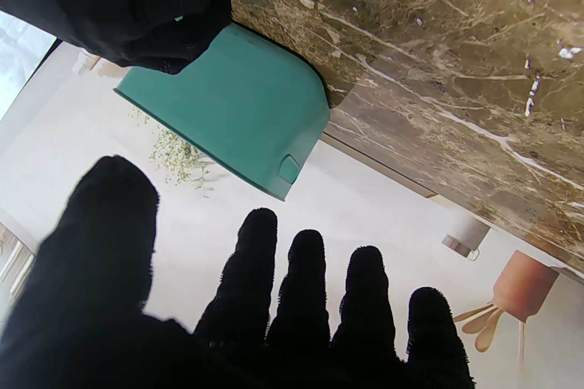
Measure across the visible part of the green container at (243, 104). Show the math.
True size: about 14.5 cm
Edge pixels: (197, 148), (268, 41)
Apparent size = sqrt((268 - 197)^2 + (148 - 41)^2) = 128 px
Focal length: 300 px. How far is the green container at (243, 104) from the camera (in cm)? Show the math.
Distance = focal length * true size / apparent size = 300 * 14.5 / 128 = 34.0 cm
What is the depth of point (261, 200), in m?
0.666
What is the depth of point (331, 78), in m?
0.333
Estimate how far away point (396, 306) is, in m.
0.543
